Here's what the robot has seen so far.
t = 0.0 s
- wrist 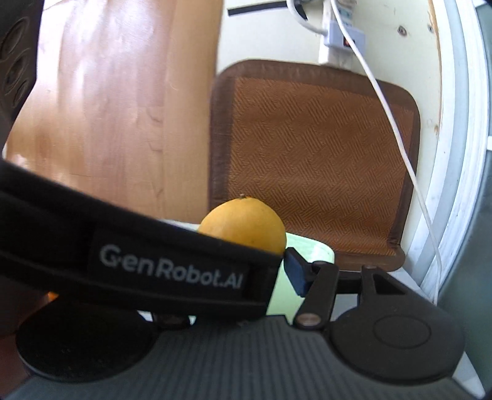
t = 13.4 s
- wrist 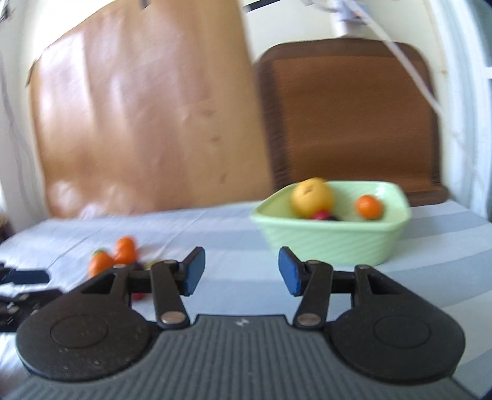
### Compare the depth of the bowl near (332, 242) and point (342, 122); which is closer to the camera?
The bowl near (332, 242).

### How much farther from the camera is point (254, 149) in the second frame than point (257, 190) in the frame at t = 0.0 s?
5.8 cm.

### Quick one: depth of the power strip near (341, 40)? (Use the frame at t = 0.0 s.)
Approximately 25.1 cm.

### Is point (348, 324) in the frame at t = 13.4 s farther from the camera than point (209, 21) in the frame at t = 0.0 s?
No.

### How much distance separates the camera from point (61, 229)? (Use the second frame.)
Approximately 47.4 cm.

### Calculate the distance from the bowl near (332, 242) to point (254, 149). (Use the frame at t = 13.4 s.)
Approximately 28.0 cm.

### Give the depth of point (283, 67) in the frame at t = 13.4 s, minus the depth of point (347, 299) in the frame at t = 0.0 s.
10.5 cm.

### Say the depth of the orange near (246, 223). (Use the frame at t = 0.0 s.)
Approximately 12.3 cm.

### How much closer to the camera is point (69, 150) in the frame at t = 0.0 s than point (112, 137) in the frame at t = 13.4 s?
6.5 cm.

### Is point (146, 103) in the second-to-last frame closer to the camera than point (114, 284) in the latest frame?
No.

